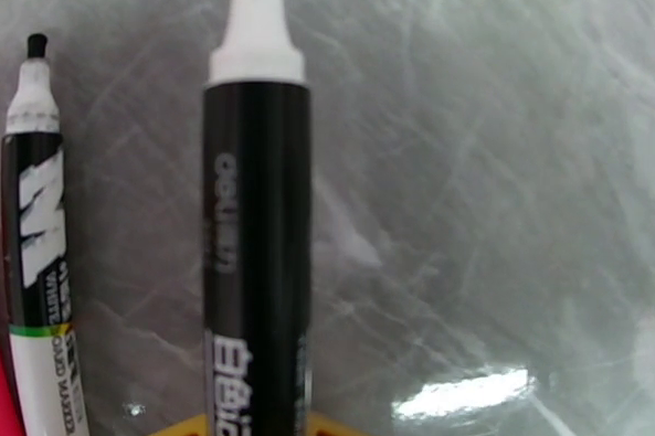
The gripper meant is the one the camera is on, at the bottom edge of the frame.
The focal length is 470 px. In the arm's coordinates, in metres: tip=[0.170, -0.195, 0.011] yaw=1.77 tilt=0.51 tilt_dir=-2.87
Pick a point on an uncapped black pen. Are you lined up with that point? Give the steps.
Uncapped black pen: at (256, 219)
Going straight down, the gripper lands at: (272, 430)
Gap right in the image ~ -0.002 m
Gap up in the image ~ 0.045 m
Image right, in the arm's axes = (cos(yaw), sin(yaw)) = (cos(1.77), sin(1.77)) = (-0.198, 0.980)
Image up, in the arm's axes = (-sin(yaw), cos(yaw)) = (-0.980, -0.198)
Move = gap right * image right + gap up * image up = -0.002 * (-0.198, 0.980) + 0.045 * (-0.980, -0.198) = (-0.044, -0.011) m
Goal = tip + move = (0.170, -0.195) + (-0.044, -0.011) = (0.126, -0.206) m
Length of the move = sqrt((-0.044)**2 + (-0.011)**2) = 0.045 m
Lined up (within 0.02 m)? 0.045 >= 0.02, so no
